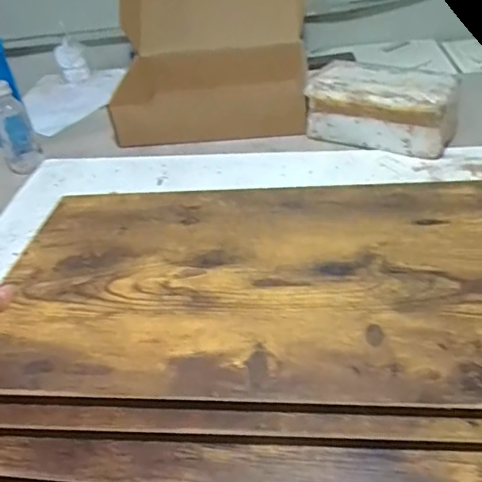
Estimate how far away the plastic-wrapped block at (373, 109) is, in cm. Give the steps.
Edges: (305, 96), (457, 117)
Physical size ≈ 25.9 cm
Size in pixels = √((457 - 305)² + (117 - 96)²) = 153 px
Focal length ≈ 490 px
Depth = focal length · physical size / size in pixels = 490 · 25.9 / 153 = 82.9 cm
